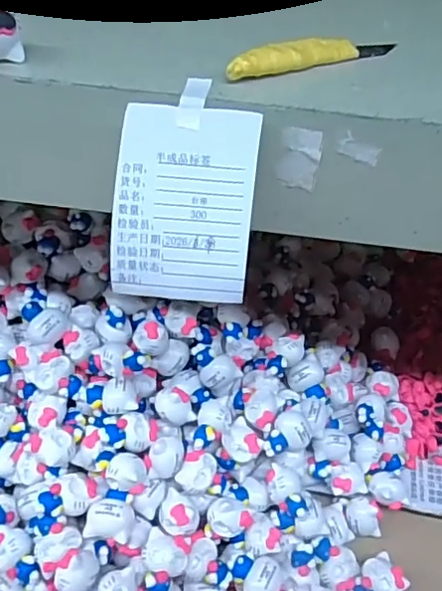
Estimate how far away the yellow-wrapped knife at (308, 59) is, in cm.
24.1
